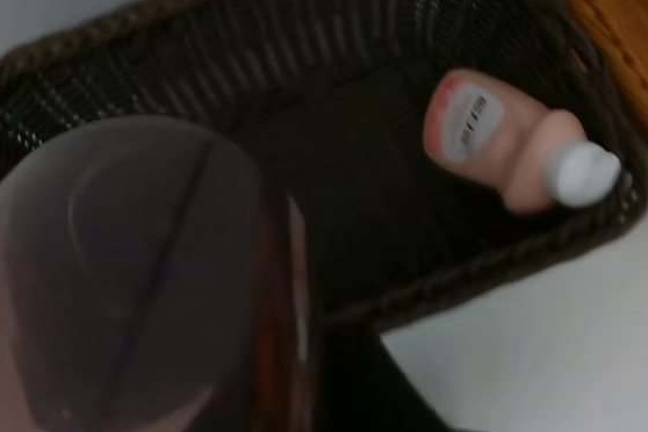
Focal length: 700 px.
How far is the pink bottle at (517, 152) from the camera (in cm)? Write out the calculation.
Actual size ~ 4.6 cm
Edge pixels: (499, 192), (540, 103)
Apparent size = sqrt((540 - 499)**2 + (192 - 103)**2) = 98 px
Distance = focal length * actual size / apparent size = 700 * 4.6 / 98 = 32.9 cm
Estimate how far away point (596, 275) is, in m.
0.390
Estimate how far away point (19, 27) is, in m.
0.408
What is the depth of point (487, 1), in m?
0.377
